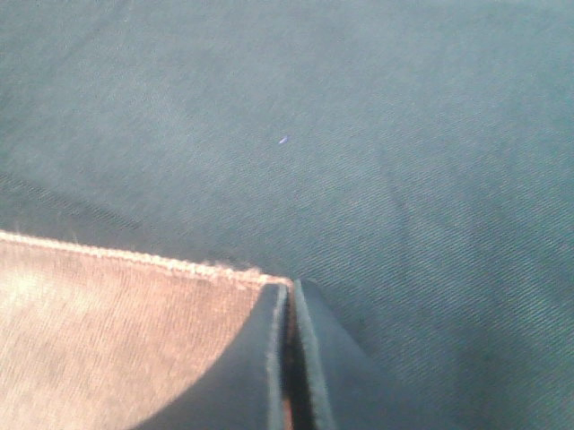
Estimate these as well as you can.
(1) What's the camera depth reading for point [336, 396]?
Solution: 68 mm
(2) What's the camera depth reading for point [236, 367]?
Solution: 77 mm
(3) What's the camera depth reading for point [254, 348]?
Solution: 83 mm
